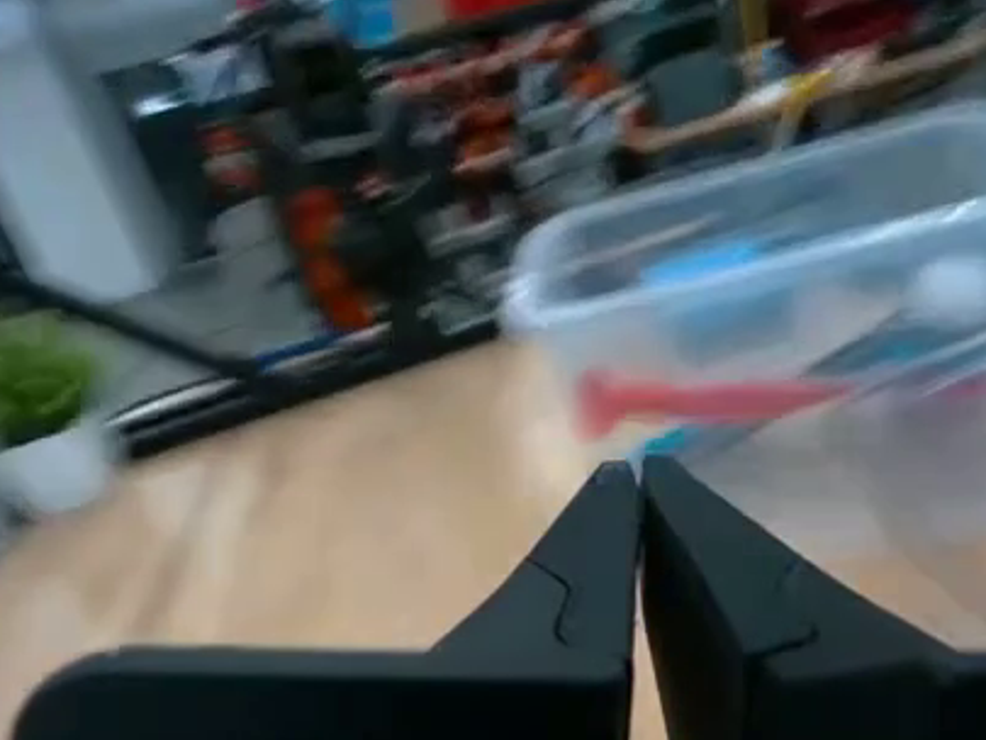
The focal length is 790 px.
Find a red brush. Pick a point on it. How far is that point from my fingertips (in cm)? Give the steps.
Where the fingertips would meet: at (628, 489), depth ≈ 10.9 cm
Red brush: at (738, 400), depth ≈ 33.4 cm
Forward = object depth − fingertip depth = 33.4 − 10.9 = 22.5 cm
Right of the fingertips ≈ 6.9 cm
Down from the fingertips ≈ 0.1 cm
Distance = √(forward² + right² + down²) = √(22.5² + 6.9² + 0.1²) = 23.5 cm
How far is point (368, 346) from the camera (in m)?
0.767
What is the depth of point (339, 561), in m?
0.459
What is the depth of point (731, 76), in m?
2.404
